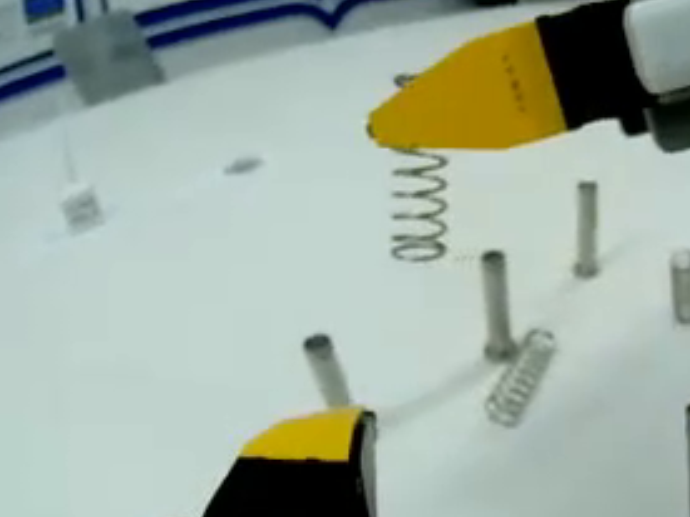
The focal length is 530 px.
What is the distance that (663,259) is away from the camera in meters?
0.280

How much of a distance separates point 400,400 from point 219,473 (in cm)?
9.3

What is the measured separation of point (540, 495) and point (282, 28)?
2.284m

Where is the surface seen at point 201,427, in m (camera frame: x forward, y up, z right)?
(0.252, -0.084, -0.076)

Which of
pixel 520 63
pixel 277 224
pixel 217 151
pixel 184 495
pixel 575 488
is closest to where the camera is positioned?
pixel 520 63

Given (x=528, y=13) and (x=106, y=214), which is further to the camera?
(x=528, y=13)

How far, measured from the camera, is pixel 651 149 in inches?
16.09

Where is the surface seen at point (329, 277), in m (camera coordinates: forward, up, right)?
(0.342, -0.012, -0.010)

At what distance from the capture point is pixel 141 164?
1.957ft

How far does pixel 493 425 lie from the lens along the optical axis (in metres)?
0.220

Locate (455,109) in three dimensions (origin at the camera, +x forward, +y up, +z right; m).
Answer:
(0.113, 0.033, 0.024)

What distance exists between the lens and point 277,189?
470 mm

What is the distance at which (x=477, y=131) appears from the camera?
0.112 metres

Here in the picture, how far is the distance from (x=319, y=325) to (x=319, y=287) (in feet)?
0.120

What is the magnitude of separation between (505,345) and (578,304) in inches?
2.23

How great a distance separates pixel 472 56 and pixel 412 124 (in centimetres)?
2.2

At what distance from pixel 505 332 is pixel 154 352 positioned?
204mm

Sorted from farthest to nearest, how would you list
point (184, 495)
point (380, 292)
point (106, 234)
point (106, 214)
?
point (106, 214), point (106, 234), point (380, 292), point (184, 495)

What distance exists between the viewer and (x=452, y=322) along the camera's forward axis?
28.4 centimetres

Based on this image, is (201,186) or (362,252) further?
(201,186)

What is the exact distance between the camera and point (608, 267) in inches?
11.42

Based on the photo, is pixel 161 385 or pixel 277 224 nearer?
pixel 161 385

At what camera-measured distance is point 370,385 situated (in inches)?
10.15
